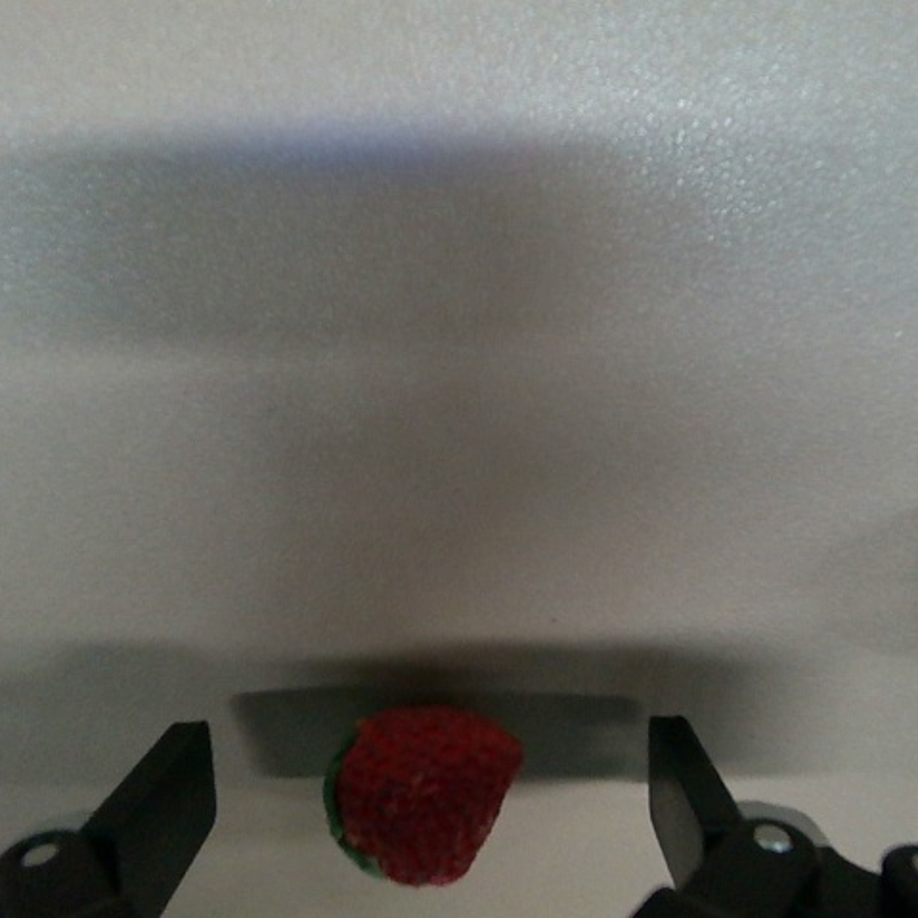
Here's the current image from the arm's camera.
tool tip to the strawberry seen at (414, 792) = 3.8 cm
